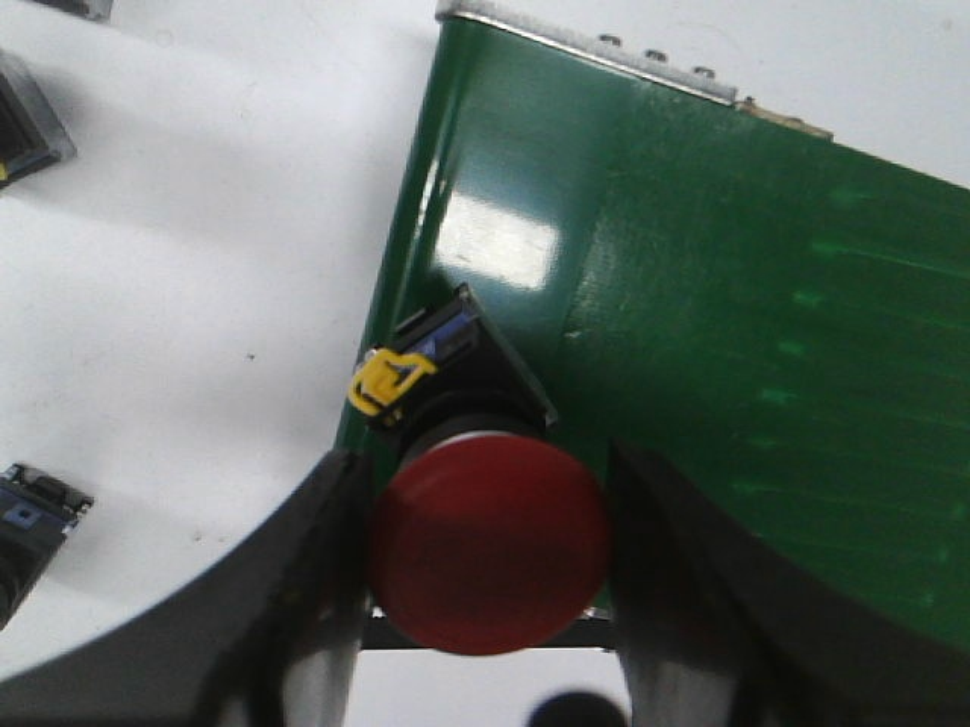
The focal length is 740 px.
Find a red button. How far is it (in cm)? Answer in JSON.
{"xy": [490, 536], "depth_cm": 11.4}
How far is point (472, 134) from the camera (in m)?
0.193
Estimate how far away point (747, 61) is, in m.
0.273
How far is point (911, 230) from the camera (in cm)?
21.8
